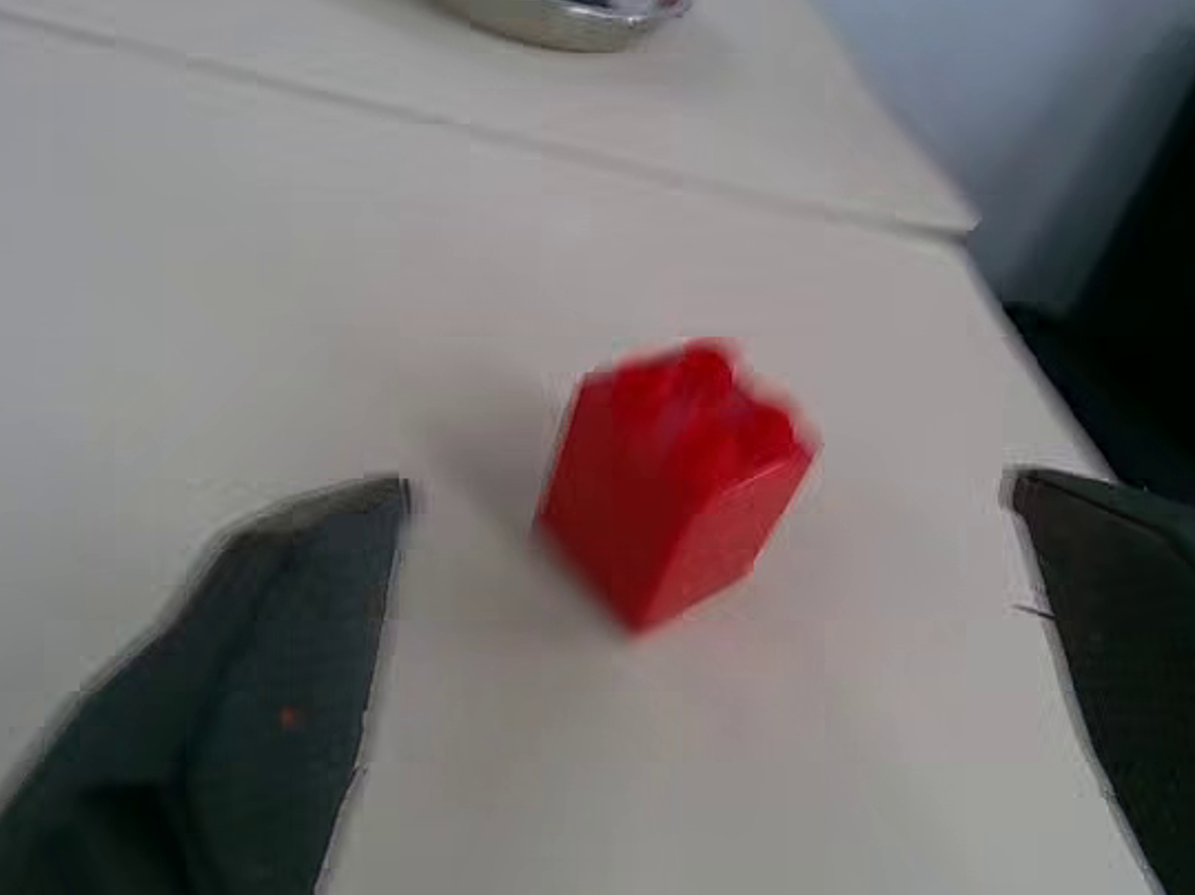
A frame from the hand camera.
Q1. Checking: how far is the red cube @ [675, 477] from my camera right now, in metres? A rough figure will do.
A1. 0.15

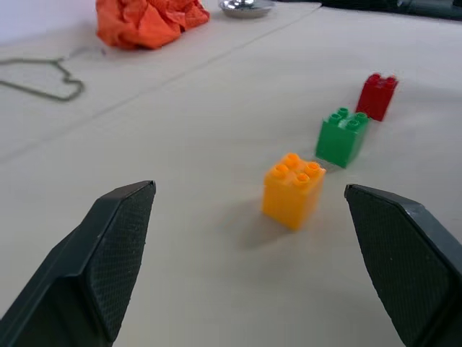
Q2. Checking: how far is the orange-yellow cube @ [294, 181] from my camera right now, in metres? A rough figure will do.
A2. 0.19

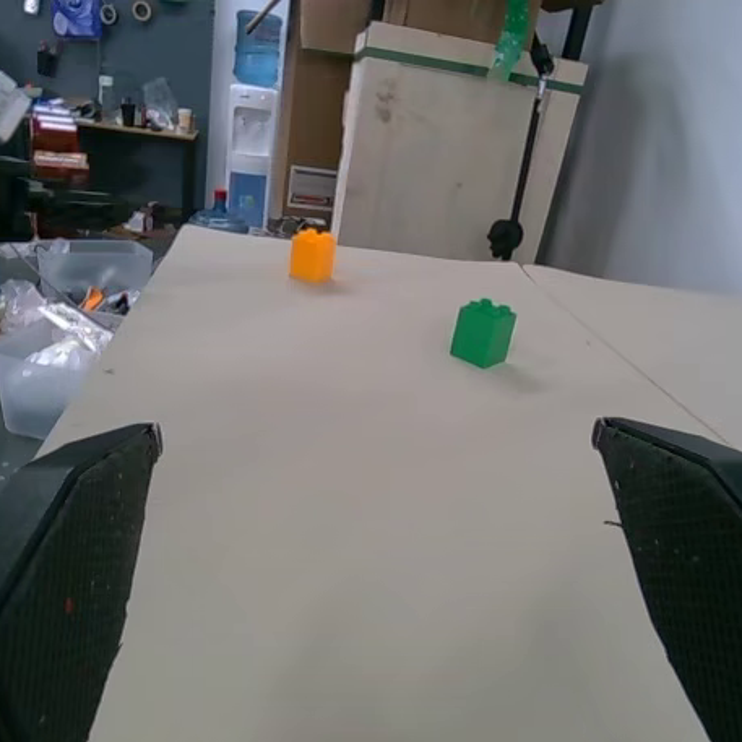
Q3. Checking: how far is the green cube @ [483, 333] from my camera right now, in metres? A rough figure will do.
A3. 0.46

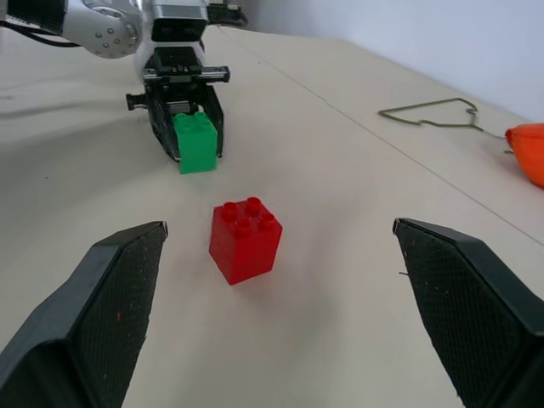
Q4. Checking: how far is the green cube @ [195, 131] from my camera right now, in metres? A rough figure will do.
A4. 0.27

